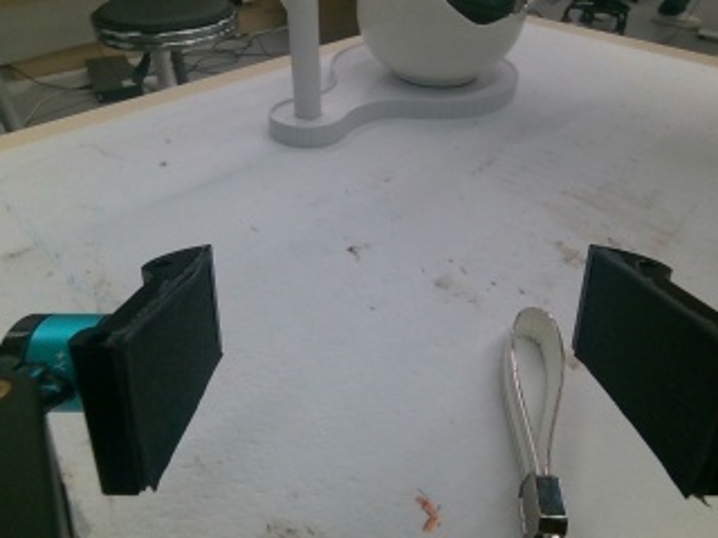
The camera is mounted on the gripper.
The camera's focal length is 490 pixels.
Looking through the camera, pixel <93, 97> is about 2.01 m away.
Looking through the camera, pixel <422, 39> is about 0.36 m away.
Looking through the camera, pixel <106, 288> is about 0.24 m away.
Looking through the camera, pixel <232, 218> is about 0.28 m away.
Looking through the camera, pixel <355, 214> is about 0.29 m away.
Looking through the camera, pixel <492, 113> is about 0.40 m away.
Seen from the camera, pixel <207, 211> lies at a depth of 0.29 m.
